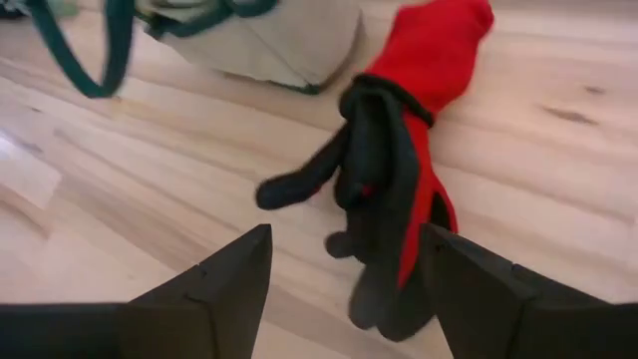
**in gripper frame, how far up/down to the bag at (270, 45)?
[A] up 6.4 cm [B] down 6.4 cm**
A

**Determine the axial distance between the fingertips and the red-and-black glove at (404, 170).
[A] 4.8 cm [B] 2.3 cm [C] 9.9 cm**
A

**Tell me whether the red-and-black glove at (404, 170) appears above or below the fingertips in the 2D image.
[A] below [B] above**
B

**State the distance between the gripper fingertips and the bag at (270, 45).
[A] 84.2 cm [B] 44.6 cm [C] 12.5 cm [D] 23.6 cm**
C

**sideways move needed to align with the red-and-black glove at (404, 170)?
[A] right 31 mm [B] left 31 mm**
A

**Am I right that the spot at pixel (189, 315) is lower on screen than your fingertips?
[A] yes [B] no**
A

